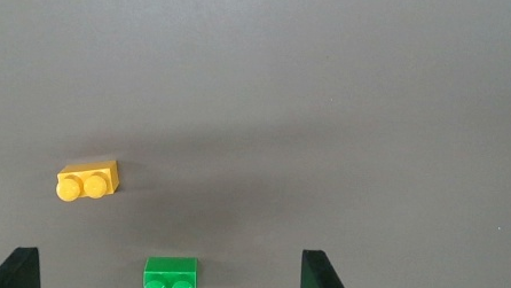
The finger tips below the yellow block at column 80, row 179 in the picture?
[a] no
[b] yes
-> b
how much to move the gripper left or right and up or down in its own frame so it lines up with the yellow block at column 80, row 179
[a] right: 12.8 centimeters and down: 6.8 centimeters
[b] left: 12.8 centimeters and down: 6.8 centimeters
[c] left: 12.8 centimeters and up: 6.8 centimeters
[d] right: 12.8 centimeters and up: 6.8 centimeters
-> b
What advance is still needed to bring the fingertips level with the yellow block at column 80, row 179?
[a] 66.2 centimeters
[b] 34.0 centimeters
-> b
